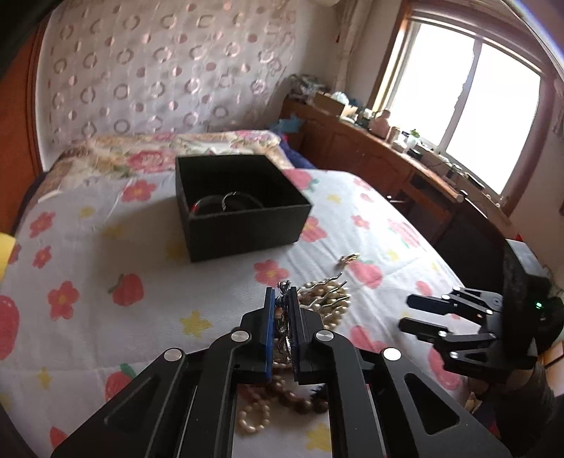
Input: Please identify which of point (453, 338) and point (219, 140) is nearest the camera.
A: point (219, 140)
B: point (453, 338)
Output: B
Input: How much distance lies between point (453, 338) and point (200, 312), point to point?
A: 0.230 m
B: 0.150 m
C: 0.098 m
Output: A
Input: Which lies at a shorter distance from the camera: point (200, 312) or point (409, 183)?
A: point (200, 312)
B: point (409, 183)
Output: A
